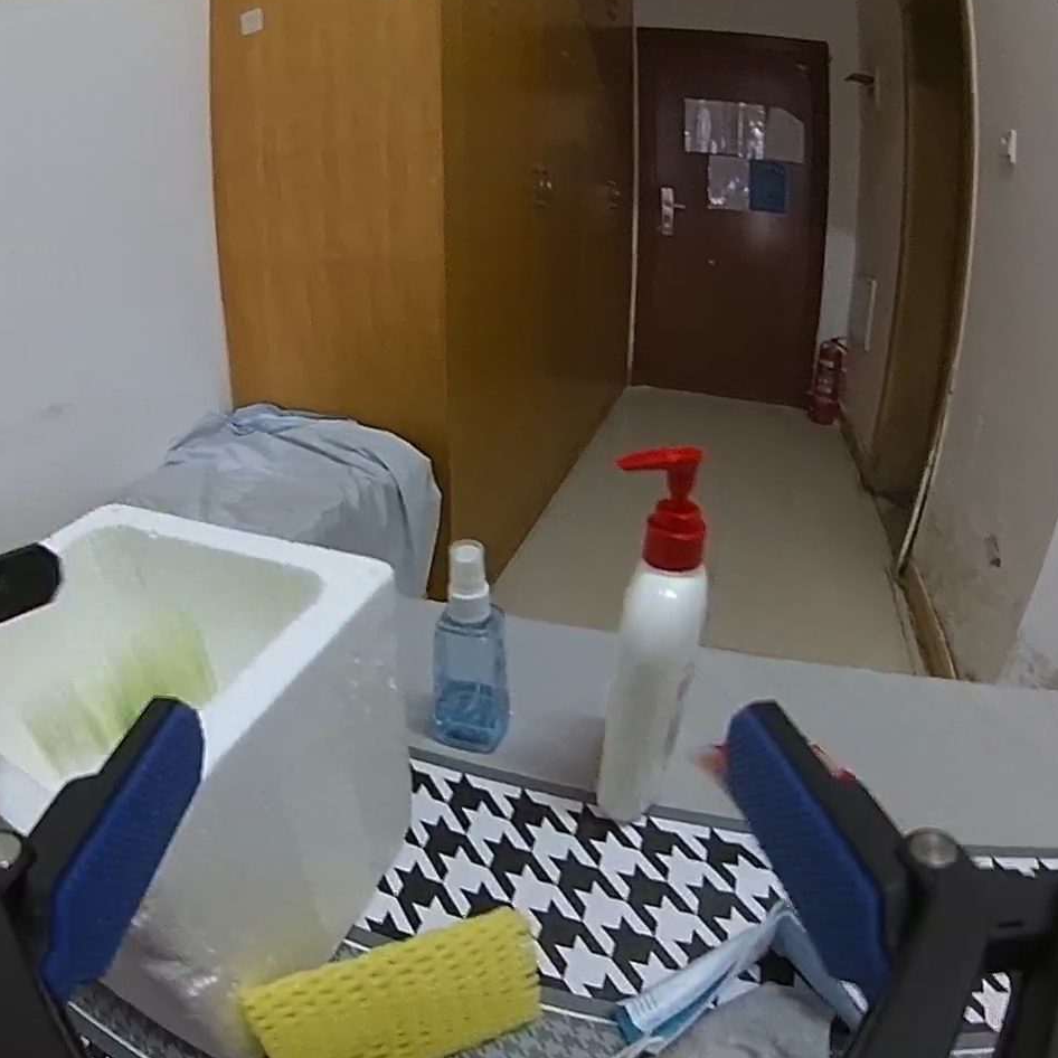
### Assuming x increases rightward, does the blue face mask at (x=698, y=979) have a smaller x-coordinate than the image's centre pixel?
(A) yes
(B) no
(B)

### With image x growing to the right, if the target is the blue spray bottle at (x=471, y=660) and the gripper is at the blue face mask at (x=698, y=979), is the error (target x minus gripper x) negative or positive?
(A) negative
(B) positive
(A)

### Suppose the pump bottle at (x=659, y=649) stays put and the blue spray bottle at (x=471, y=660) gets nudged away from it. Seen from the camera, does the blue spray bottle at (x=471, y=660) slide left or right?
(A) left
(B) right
(A)

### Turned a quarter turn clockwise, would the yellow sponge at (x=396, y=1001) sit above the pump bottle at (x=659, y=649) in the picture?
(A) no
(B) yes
(B)

